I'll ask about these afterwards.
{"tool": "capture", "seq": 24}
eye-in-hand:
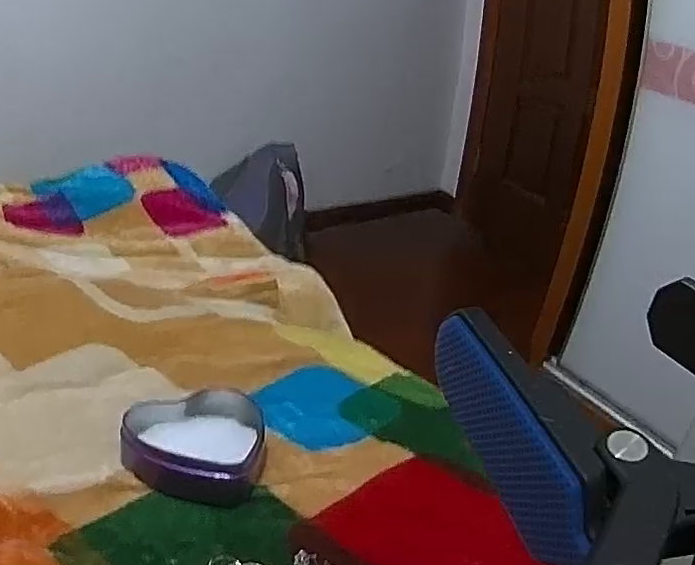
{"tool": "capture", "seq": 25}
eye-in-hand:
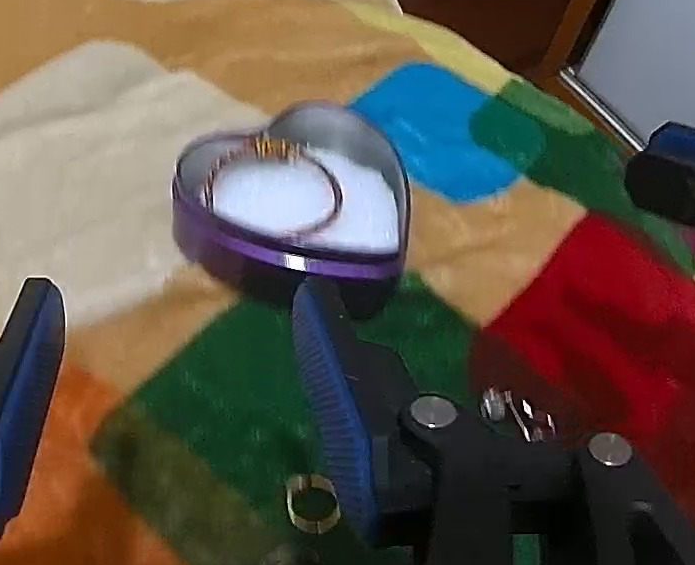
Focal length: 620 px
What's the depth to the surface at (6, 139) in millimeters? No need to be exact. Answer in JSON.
{"value_mm": 257}
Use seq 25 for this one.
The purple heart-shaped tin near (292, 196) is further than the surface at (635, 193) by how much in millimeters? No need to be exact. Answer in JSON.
{"value_mm": 84}
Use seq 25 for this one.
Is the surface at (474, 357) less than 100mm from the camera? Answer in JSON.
{"value": false}
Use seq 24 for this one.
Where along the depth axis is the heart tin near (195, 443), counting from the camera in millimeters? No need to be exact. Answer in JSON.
{"value_mm": 405}
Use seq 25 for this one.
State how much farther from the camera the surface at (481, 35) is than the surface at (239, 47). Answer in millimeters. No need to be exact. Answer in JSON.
{"value_mm": 1139}
